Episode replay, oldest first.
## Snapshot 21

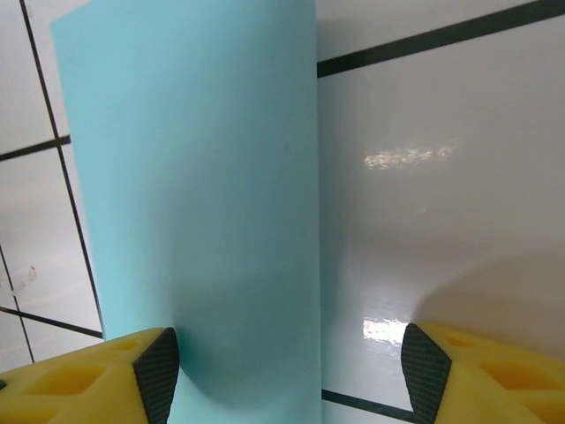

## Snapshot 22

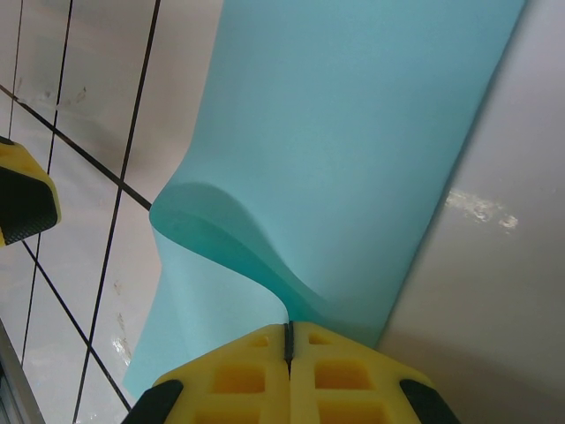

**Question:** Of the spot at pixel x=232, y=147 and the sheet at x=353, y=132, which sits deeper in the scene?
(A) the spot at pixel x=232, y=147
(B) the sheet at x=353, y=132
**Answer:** A

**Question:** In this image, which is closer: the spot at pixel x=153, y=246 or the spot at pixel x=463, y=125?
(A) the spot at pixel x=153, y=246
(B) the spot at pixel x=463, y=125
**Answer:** B

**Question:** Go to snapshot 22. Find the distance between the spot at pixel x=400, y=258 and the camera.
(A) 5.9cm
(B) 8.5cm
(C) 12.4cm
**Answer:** B

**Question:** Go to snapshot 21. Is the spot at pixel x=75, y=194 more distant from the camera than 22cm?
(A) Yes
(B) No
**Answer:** B

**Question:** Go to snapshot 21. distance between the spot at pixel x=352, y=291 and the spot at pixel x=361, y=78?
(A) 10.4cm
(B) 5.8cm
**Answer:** B

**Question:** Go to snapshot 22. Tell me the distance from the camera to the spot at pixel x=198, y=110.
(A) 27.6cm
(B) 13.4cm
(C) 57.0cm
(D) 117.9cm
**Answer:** B

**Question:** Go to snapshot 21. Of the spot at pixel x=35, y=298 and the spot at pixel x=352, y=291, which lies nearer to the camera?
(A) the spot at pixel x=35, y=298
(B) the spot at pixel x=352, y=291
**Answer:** B

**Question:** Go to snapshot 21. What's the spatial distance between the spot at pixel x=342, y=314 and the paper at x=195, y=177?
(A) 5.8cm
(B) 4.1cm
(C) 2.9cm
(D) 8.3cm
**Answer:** A

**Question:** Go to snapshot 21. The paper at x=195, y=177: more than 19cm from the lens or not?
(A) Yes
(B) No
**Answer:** B

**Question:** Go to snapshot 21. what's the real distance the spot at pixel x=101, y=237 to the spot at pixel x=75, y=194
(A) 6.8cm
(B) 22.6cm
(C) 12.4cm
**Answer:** A

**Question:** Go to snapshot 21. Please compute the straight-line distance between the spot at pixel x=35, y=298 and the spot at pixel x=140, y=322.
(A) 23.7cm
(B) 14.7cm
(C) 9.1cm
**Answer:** B

